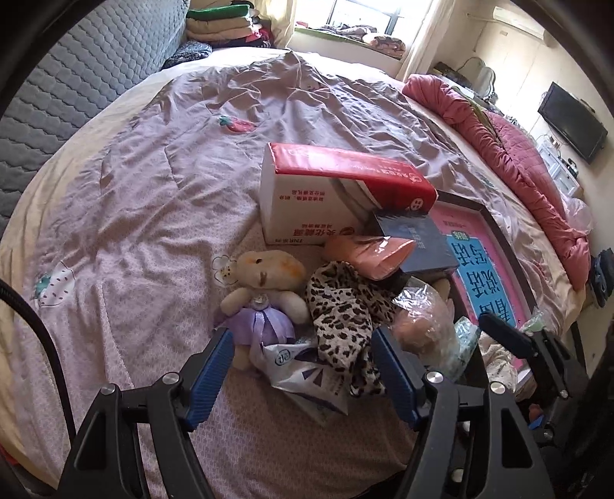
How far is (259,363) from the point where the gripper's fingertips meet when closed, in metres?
0.047

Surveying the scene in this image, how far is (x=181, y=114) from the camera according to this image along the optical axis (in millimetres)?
333

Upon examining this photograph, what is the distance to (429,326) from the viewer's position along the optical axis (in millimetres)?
127

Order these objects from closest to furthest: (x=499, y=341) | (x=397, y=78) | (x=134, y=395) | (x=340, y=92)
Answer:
(x=134, y=395) → (x=499, y=341) → (x=340, y=92) → (x=397, y=78)

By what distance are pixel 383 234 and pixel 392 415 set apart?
0.157 metres

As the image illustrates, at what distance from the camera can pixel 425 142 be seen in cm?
46.1

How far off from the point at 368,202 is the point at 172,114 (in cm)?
40.3

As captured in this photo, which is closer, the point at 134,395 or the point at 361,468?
the point at 134,395

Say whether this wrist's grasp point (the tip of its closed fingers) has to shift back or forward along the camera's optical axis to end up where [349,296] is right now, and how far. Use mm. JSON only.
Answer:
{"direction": "forward", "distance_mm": 31}

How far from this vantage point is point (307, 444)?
0.455ft

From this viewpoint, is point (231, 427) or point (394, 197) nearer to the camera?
point (231, 427)

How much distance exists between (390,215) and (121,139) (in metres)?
0.430

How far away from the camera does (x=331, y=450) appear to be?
5.46 inches

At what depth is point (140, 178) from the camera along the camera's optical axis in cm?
23.3

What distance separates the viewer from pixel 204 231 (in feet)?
0.708

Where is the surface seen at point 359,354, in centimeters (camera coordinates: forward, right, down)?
(12.4, 3.1, 4.8)

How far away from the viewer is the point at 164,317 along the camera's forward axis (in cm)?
16.0

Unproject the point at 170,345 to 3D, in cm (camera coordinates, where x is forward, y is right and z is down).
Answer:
(15.1, -10.1, 5.8)

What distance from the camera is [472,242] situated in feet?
1.034

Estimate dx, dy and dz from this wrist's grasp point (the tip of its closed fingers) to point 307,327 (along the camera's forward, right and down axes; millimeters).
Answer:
(41, 2, 9)

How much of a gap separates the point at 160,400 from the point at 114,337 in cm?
12.9

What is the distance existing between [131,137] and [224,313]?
13.96 inches

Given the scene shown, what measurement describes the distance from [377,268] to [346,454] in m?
0.145

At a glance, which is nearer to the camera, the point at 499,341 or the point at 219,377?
the point at 219,377

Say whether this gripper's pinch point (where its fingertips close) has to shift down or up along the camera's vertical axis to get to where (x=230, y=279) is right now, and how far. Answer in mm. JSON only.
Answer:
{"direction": "up", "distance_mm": 25}

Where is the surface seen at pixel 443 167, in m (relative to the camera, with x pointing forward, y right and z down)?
(0.391, 0.286, -0.207)

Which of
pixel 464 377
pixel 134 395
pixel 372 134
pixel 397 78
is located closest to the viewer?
pixel 134 395
